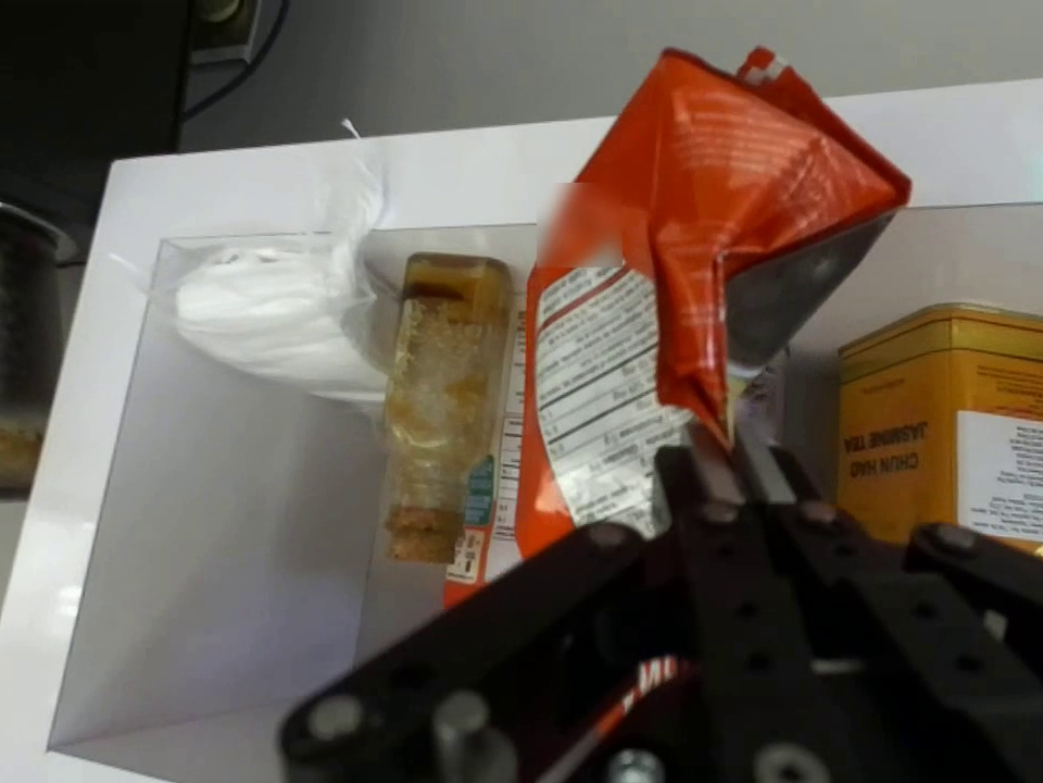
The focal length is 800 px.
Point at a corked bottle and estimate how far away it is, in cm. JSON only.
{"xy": [455, 297], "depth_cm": 31.5}
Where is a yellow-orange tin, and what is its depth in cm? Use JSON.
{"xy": [982, 387], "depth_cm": 30.6}
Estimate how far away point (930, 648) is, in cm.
9.1
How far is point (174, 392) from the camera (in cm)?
35.7
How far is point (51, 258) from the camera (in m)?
0.377
